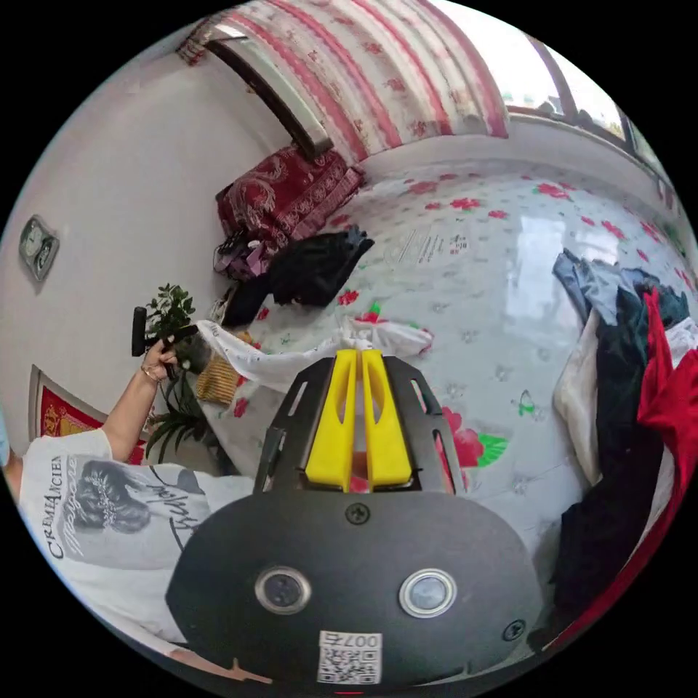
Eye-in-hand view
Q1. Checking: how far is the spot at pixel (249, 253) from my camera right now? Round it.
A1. approximately 109 cm

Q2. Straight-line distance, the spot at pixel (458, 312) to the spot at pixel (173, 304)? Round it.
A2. approximately 126 cm

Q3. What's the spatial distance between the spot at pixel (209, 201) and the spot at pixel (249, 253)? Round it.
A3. approximately 72 cm

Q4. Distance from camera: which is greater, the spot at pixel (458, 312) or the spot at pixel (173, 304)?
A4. the spot at pixel (173, 304)

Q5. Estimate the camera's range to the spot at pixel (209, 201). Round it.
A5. approximately 108 cm

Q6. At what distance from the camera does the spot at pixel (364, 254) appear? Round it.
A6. approximately 87 cm

